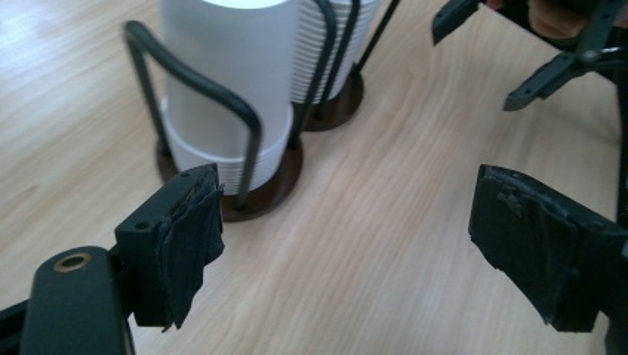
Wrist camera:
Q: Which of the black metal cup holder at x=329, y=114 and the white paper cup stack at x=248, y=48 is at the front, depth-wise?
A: the white paper cup stack
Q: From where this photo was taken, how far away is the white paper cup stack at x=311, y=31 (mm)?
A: roughly 210 mm
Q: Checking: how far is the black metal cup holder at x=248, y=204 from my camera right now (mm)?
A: roughly 222 mm
